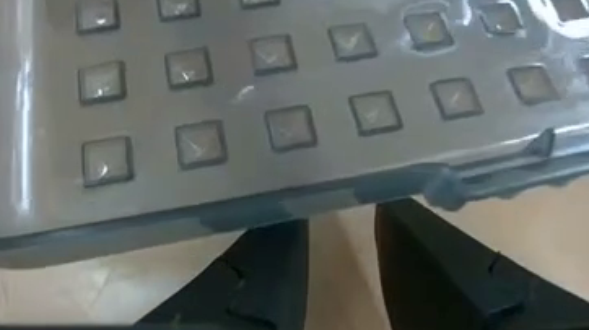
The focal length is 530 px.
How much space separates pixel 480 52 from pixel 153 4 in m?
0.071

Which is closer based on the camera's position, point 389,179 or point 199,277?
point 199,277

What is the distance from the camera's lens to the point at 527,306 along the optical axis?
0.063 metres

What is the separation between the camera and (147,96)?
105 millimetres

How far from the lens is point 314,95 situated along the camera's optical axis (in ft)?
0.348

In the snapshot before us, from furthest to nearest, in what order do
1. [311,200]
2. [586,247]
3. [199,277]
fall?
[586,247] → [311,200] → [199,277]

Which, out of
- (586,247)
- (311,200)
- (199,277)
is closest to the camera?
(199,277)

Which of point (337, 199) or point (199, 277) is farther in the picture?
point (337, 199)

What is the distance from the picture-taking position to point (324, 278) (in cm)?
11.3

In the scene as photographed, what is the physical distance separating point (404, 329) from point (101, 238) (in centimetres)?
5.6

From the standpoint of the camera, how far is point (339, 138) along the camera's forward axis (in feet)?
0.339

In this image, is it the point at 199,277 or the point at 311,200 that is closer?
the point at 199,277

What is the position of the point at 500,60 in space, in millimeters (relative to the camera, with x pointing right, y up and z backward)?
(44, 22, -110)

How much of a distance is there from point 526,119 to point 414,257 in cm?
4.3

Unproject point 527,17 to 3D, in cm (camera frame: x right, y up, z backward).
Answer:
(5.2, 3.3, -11.4)

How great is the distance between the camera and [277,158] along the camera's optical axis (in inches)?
4.00

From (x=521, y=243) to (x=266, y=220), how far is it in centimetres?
6.0

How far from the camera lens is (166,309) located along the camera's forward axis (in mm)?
63

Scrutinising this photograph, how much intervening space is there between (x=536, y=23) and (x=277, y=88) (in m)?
0.059

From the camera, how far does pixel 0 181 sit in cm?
10.0

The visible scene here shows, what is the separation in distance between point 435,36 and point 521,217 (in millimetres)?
46

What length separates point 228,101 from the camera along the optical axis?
10.5cm

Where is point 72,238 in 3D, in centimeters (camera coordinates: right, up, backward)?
(-4.0, -1.3, -9.8)
